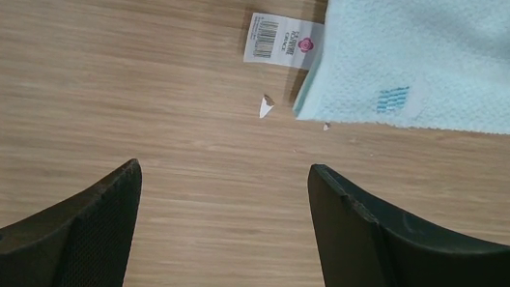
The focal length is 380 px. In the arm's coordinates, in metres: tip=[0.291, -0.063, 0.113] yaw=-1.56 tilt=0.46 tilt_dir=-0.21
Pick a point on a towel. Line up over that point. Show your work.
Towel: at (439, 24)
Spot straight below the gripper: (212, 84)
Gap right in the image: about 0.141 m
Gap up in the image: about 0.037 m
Image right, in the arm's axes = (cos(yaw), sin(yaw)) = (cos(-1.56), sin(-1.56)) = (0.011, -1.000)
Image up, in the arm's axes = (-sin(yaw), cos(yaw)) = (1.000, 0.011)
Move = gap right * image right + gap up * image up = 0.141 * (0.011, -1.000) + 0.037 * (1.000, 0.011) = (0.039, -0.141) m
New position = tip + move = (0.291, -0.063) + (0.039, -0.141) = (0.330, -0.204) m
Distance to move = sqrt(0.039^2 + (-0.141)^2) = 0.146 m
Lined up to begin with (within 0.02 m)? 0.146 >= 0.02, so no
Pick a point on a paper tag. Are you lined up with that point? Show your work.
Paper tag: at (279, 40)
Spot straight below the gripper: (212, 84)
Gap right in the image: about 0.041 m
Gap up in the image: about 0.028 m
Image right, in the arm's axes = (cos(yaw), sin(yaw)) = (cos(-1.56), sin(-1.56)) = (0.011, -1.000)
Image up, in the arm's axes = (-sin(yaw), cos(yaw)) = (1.000, 0.011)
Move = gap right * image right + gap up * image up = 0.041 * (0.011, -1.000) + 0.028 * (1.000, 0.011) = (0.028, -0.041) m
New position = tip + move = (0.291, -0.063) + (0.028, -0.041) = (0.319, -0.104) m
Distance to move = sqrt(0.028^2 + (-0.041)^2) = 0.050 m
Lined up (within 0.02 m)? 0.050 >= 0.02, so no
